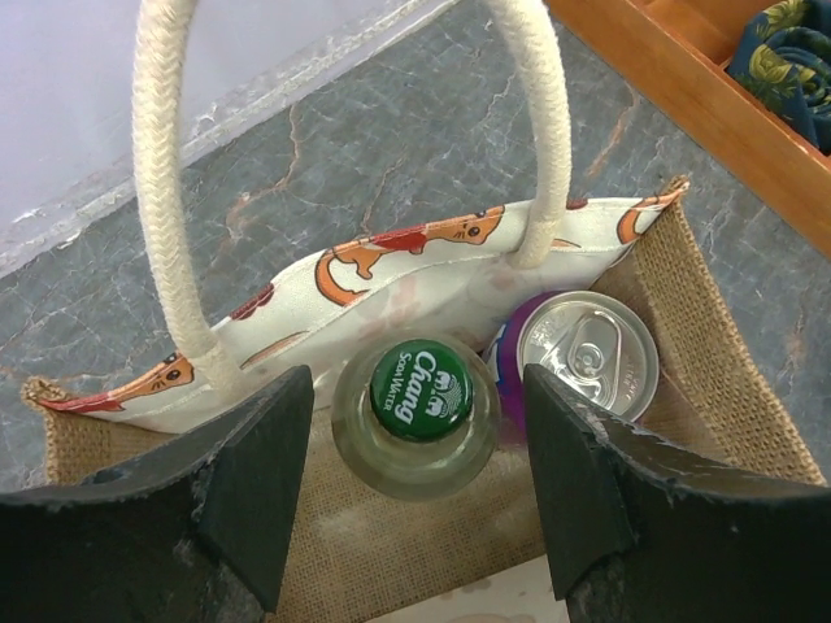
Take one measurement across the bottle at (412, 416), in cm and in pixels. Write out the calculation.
Actual size ≈ 5.8 cm
Endpoints: (333, 410), (497, 424)
Size in pixels = √((497 - 333)² + (424 - 410)²) = 165 px
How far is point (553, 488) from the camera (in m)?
0.114
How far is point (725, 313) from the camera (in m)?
0.157
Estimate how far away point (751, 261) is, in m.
0.328
